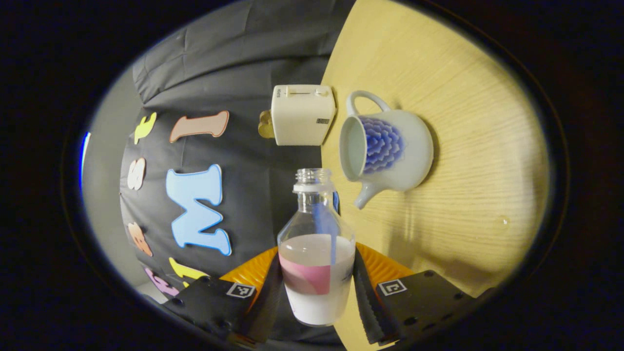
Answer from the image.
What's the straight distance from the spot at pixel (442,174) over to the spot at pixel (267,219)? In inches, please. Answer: 20.6 in.
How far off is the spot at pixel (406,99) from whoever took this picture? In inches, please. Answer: 4.6 in.
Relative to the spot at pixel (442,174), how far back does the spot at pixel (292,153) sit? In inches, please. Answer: 18.5 in.
